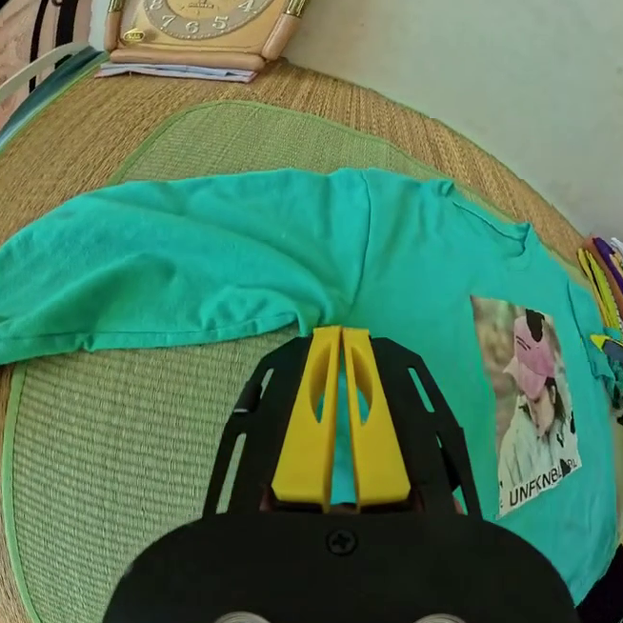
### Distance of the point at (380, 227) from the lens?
11.9 inches from the camera.

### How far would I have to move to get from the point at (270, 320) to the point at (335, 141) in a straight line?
Roughly 13.1 inches in a straight line.

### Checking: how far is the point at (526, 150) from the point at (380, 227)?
Close to 28.6 inches.

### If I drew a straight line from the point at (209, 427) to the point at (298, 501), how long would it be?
Close to 6.2 inches.

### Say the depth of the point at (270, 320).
About 8.6 inches from the camera.

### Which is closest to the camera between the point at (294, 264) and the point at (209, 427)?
Looks like the point at (209, 427).

